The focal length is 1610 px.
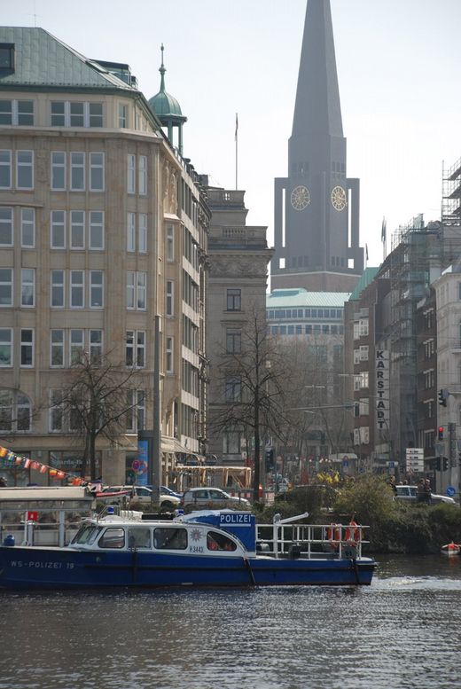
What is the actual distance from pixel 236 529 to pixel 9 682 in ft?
66.0

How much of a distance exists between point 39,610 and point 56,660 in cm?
966

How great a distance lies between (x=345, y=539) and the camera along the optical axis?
64375 millimetres

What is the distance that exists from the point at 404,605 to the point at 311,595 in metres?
3.66

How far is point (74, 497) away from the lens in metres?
54.2

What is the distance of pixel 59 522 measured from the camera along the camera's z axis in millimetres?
54562

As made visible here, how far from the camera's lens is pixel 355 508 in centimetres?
7212

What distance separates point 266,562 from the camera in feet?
174

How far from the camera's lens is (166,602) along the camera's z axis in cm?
4866

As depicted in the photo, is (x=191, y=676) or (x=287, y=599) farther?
(x=287, y=599)

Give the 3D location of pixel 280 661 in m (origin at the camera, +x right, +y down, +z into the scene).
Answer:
(1.14, 7.19, 36.59)

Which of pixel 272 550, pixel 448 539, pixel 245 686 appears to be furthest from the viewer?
pixel 448 539

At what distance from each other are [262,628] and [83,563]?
419 inches

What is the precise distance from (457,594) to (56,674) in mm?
20907

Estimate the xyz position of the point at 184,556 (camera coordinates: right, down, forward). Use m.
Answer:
(-1.48, 6.89, 52.47)

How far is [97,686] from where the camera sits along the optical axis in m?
32.8

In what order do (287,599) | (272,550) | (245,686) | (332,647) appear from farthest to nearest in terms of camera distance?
(272,550), (287,599), (332,647), (245,686)

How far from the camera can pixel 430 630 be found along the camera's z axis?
42.6 meters

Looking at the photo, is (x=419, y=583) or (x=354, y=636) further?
(x=419, y=583)

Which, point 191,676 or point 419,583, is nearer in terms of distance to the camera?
point 191,676

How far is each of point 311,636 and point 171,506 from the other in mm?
30362

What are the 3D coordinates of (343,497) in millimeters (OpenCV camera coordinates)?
(5110, 6894, 73000)

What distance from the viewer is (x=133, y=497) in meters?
66.1
